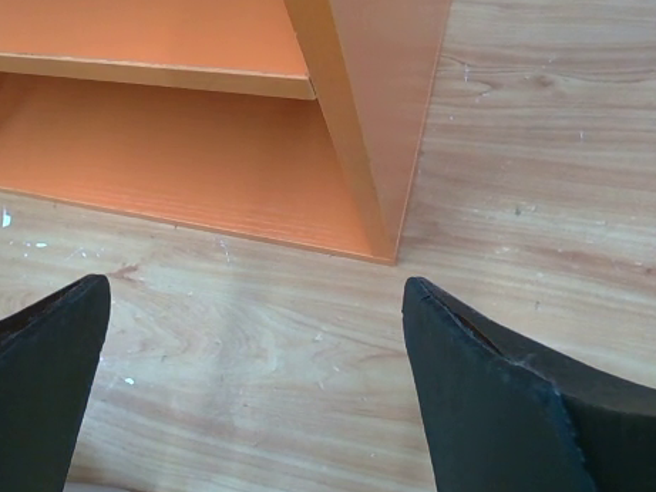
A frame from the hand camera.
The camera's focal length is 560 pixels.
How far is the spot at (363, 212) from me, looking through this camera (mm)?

Roughly 255 mm.

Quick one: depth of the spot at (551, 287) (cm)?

About 31.1 cm from the camera.

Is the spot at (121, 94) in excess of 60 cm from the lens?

No

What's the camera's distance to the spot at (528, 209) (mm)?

I'd estimate 327 mm.

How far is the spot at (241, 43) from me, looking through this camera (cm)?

Maybe 16.5 cm.

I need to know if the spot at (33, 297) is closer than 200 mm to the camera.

No

